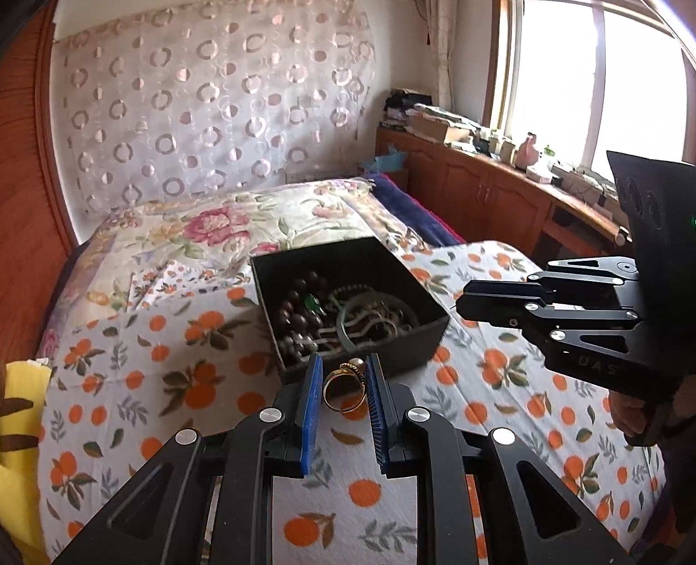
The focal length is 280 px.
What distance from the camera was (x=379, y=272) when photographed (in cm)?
28.0

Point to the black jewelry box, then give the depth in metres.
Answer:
(429, 347), 0.211 metres

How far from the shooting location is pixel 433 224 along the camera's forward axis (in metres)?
1.065

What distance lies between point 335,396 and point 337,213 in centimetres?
95.9

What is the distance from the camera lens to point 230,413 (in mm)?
181

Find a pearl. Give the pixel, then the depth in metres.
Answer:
[343, 388], 0.199 metres

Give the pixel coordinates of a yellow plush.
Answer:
(10, 438)

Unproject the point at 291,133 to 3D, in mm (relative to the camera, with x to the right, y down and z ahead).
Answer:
(-409, -1089, 1799)

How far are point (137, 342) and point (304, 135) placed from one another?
1987 mm

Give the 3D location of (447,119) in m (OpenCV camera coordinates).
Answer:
(0.627, -1.027, 1.455)

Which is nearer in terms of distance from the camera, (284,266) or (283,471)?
(283,471)

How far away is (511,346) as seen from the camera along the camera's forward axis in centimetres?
25.1

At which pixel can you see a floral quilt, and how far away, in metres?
(218, 229), 0.947 metres

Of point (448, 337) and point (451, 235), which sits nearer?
point (448, 337)

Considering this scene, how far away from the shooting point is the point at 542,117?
1264mm

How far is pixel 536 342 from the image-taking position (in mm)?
120

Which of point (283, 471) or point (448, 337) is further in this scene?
point (448, 337)

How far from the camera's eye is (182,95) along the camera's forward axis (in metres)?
1.271

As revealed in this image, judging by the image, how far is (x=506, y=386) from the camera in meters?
0.212

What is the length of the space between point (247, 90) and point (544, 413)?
6.862 ft

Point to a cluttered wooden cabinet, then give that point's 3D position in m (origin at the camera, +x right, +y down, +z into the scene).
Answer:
(481, 189), at (0.742, -0.525, 1.365)

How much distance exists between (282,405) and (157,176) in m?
2.082

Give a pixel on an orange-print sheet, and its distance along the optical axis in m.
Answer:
(186, 392), 0.188 m
